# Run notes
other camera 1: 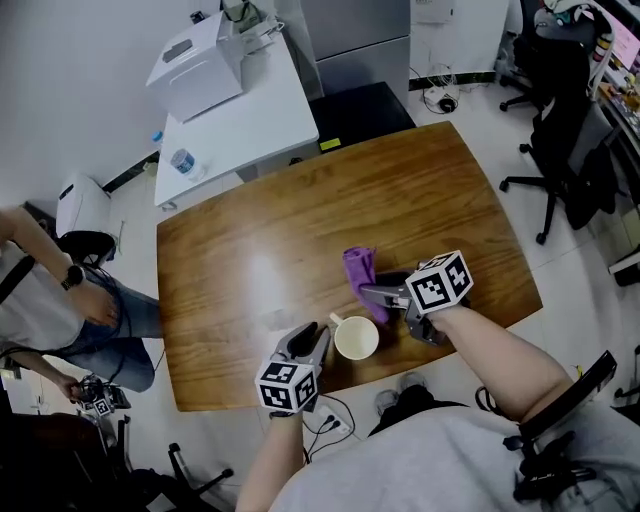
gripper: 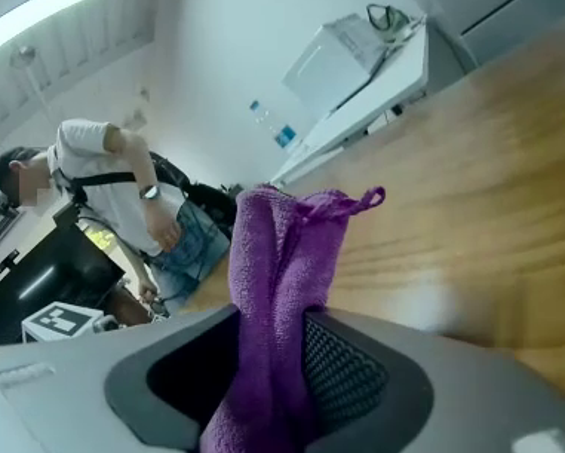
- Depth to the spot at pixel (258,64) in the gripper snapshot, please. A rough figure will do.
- 66 inches
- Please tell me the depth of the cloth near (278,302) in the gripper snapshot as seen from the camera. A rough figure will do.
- 4 inches
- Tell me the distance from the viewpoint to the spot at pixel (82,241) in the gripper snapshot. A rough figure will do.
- 58 inches
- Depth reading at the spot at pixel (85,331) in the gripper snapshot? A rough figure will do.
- 7 inches
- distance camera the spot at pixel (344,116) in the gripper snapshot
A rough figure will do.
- 25 inches
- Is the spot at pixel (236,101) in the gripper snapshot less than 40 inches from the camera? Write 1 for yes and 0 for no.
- 0
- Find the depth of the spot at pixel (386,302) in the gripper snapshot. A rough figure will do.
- 6 inches
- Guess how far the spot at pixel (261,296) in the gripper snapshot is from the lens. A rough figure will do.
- 4 inches
